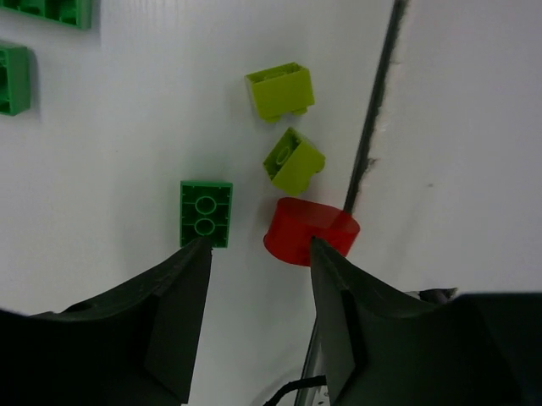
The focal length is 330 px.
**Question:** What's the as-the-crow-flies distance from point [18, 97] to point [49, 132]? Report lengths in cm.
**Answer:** 2.7 cm.

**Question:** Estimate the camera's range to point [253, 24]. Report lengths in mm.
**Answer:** 184 mm.

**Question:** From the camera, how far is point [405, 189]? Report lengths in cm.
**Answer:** 24.9 cm.

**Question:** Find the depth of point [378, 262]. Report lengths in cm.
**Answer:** 28.2 cm.

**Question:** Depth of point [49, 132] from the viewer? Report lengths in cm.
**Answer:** 19.0 cm.

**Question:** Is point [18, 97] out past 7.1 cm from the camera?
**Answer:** Yes.

